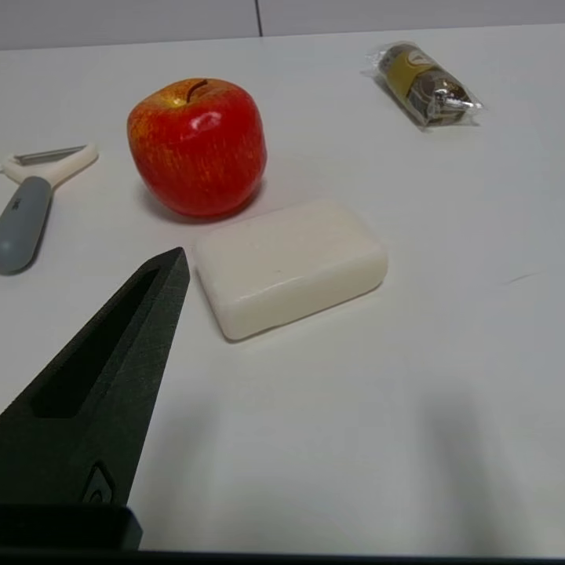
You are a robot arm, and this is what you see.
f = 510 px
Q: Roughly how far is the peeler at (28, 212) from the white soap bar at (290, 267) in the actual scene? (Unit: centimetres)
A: 19.2
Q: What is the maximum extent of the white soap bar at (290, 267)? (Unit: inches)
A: 3.7
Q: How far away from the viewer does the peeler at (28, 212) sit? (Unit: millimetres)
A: 327
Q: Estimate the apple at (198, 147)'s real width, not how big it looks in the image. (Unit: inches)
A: 3.0
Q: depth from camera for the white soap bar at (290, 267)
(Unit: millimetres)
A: 258
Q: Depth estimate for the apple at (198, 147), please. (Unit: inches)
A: 11.3
